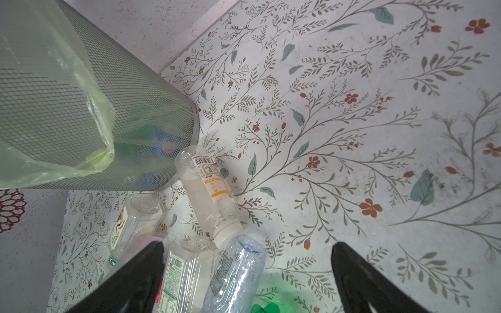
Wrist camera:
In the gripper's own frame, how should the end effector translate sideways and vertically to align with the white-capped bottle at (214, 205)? 4.2 cm left, 7.3 cm down
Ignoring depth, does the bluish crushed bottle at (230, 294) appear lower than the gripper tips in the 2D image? Yep
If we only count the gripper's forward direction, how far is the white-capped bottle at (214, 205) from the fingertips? 11.3 cm
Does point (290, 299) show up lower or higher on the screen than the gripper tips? Lower
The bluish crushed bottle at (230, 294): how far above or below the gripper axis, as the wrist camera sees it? 12.7 cm down
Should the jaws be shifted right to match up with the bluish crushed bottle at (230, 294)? Nope
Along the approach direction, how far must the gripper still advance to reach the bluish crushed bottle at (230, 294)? 4.4 cm
